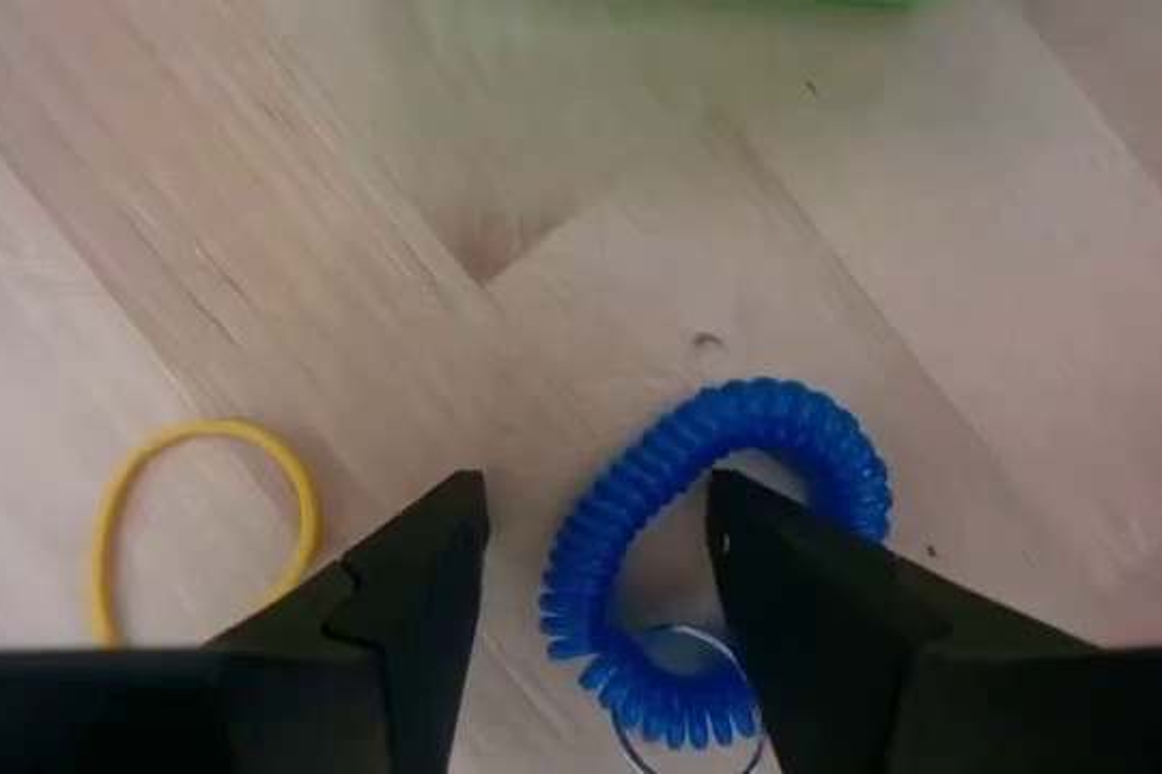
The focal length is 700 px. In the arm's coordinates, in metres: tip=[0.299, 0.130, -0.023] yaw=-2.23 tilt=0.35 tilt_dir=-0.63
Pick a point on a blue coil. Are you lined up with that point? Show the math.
Blue coil: at (767, 416)
Spot straight below the gripper: (605, 503)
Error right in the picture ≈ 0.022 m
Error up in the picture ≈ 0.014 m
Picture right, in the arm's axes = (cos(yaw), sin(yaw)) = (cos(-2.23), sin(-2.23)) = (-0.612, -0.790)
Picture up, in the arm's axes = (-sin(yaw), cos(yaw)) = (0.790, -0.612)
Move = error right × picture right + error up × picture up = 0.022 × (-0.612, -0.790) + 0.014 × (0.790, -0.612) = (-0.002, -0.026) m
New position = tip + move = (0.299, 0.130) + (-0.002, -0.026) = (0.297, 0.104) m
Length of the move = √((-0.002)² + (-0.026)²) = 0.026 m
Lined up (within 0.02 m)? 0.026 ≥ 0.02, so no
